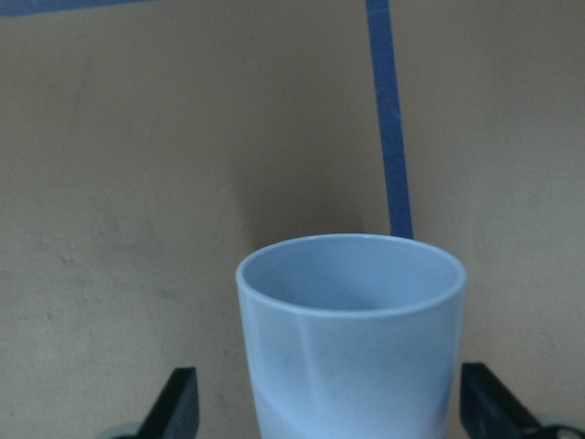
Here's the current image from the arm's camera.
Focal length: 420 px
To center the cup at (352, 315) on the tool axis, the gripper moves 0.005m right and 0.035m up.
